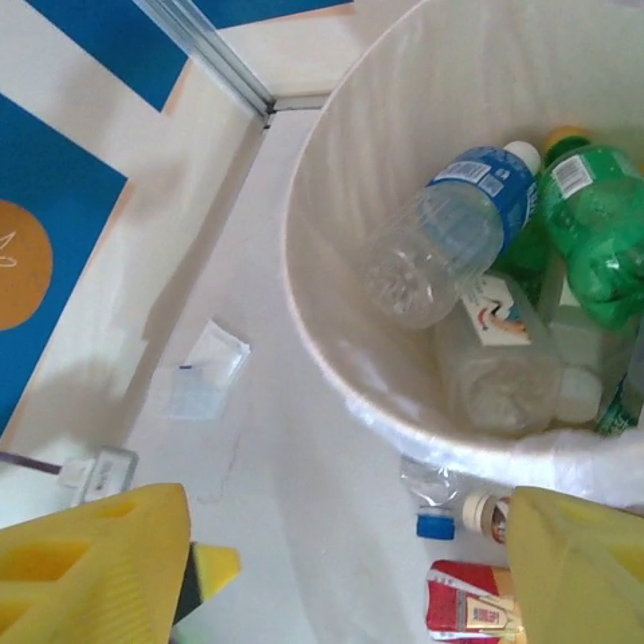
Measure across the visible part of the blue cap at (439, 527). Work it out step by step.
Physical size ≈ 3.1 cm
Edges: (416, 527), (454, 527)
Size in pixels = 454 - 416 = 38 px
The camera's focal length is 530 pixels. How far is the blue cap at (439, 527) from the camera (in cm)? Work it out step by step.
Distance = focal length × physical size / size in pixels = 530 × 3.1 / 38 = 43.2 cm
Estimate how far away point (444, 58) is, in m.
0.31
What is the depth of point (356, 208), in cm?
33.0
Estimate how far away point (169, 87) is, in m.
0.76
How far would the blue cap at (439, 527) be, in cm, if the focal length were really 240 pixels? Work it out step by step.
Distance = focal length × physical size / size in pixels = 240 × 3.1 / 38 = 19.6 cm
